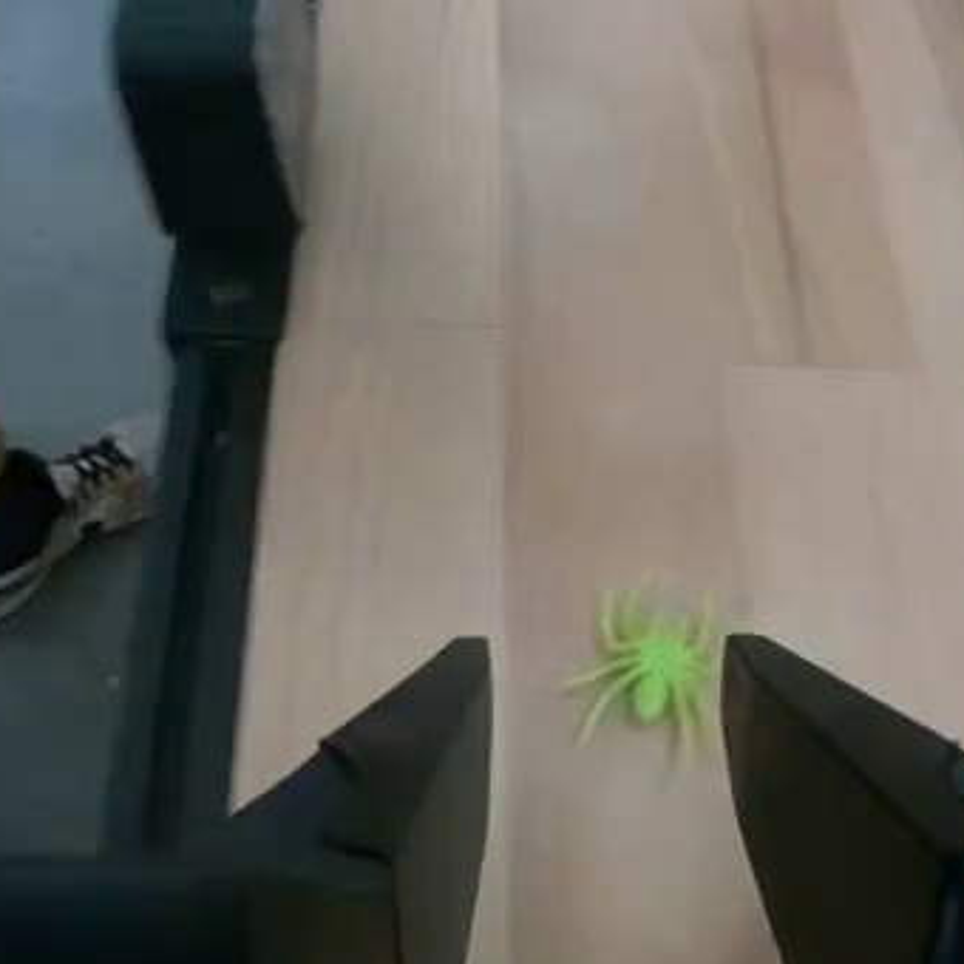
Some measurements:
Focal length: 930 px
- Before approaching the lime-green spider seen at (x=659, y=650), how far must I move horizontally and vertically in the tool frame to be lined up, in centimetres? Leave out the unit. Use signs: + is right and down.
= (+2.0, +3.5)
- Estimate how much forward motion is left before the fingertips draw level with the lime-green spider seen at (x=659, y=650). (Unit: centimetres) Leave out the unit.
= 6.9
